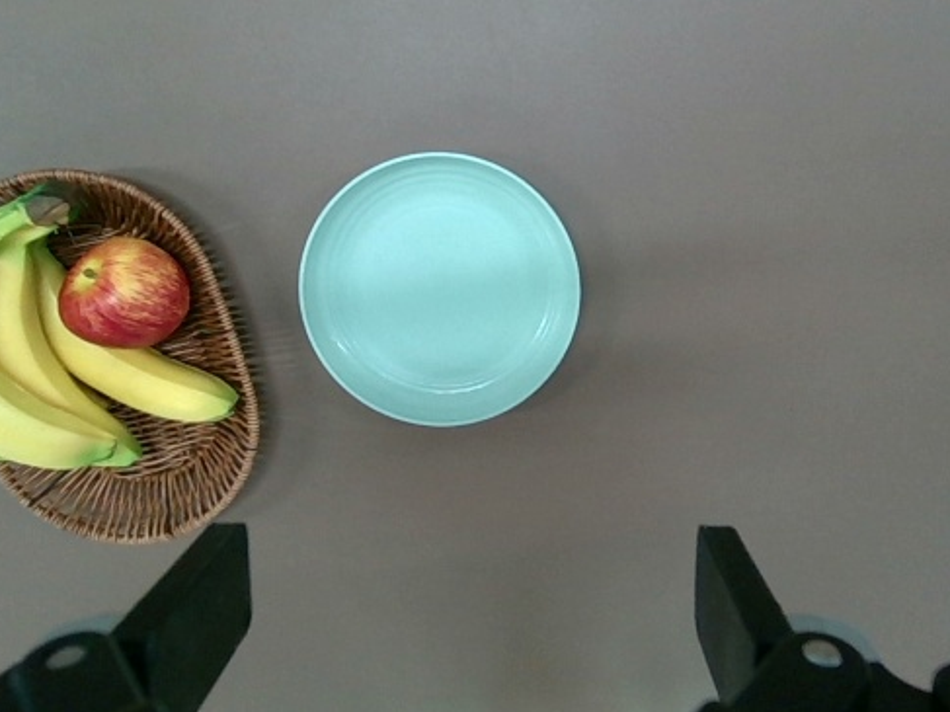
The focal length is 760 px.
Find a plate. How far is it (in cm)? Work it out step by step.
Pixel: (441, 285)
Edges: (301, 289), (580, 289)
Size in pixels = 580 - 301 = 279 px
Physical size ≈ 19.6 cm
Distance from the camera = focal length × physical size / size in pixels = 760 × 19.6 / 279 = 53.4 cm
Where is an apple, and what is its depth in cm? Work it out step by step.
Pixel: (123, 297)
Edges: (123, 237), (123, 346)
Size in pixels = 346 - 237 = 109 px
Physical size ≈ 7.1 cm
Distance from the camera = focal length × physical size / size in pixels = 760 × 7.1 / 109 = 49.5 cm
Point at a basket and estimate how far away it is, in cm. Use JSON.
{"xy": [194, 467], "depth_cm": 56.4}
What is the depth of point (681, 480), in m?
0.59
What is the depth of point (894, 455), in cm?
58.3
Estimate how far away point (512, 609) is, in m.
0.61
